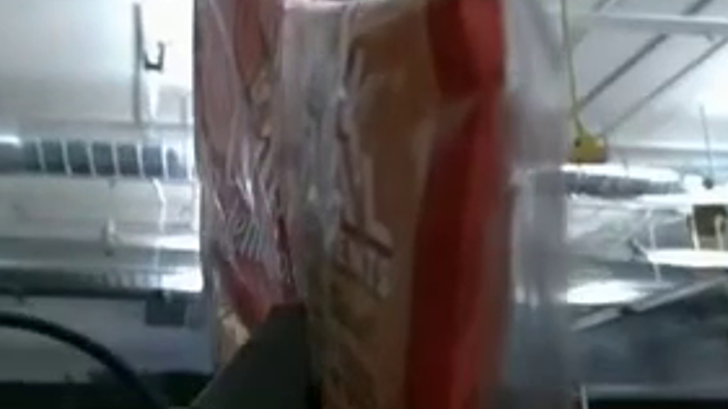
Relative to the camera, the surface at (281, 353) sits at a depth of 0.1 m.
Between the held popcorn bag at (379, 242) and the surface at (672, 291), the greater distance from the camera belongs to the surface at (672, 291).
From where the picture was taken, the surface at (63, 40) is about 3.4 m away.
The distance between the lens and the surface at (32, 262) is 4.5 m.
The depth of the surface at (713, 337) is 5.3 m.
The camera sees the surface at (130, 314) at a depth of 4.7 m.
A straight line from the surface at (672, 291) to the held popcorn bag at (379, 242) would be 5.4 m long.
